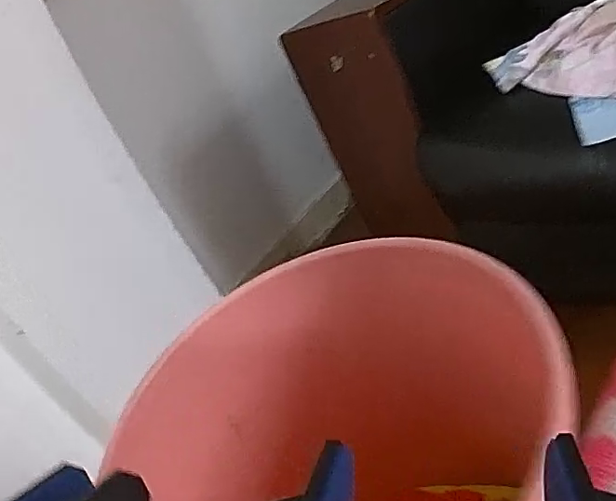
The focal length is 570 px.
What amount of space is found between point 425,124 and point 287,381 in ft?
1.869

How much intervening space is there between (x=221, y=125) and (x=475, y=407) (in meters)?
1.034

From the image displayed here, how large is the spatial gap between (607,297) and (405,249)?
1.982 feet

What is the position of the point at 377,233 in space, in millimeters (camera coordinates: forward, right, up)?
(1020, 123, 31)

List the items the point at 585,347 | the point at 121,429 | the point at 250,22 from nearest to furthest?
the point at 121,429 → the point at 585,347 → the point at 250,22

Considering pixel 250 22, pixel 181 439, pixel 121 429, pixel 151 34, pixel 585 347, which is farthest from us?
pixel 250 22

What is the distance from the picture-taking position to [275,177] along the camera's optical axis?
134.3cm

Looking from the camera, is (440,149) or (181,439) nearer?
(181,439)

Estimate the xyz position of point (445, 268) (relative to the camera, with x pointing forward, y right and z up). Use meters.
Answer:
(0.270, 0.066, -0.009)

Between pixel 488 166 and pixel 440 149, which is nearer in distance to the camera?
pixel 488 166

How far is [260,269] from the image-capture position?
4.327 ft

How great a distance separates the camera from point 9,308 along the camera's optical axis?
0.750 meters

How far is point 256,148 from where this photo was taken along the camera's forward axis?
129.5 centimetres

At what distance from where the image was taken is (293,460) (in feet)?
1.135

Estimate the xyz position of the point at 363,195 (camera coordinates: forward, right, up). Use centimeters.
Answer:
(97.3, 9.3, 9.4)

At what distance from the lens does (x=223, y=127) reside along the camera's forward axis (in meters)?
1.228

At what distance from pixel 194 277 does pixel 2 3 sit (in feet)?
1.737

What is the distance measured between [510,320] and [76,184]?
0.703 meters

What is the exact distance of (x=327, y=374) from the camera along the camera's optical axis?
1.106ft

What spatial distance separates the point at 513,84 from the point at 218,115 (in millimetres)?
666

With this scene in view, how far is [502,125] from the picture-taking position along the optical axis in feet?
2.382

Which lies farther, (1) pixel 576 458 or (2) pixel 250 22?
(2) pixel 250 22

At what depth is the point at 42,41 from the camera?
0.705 metres
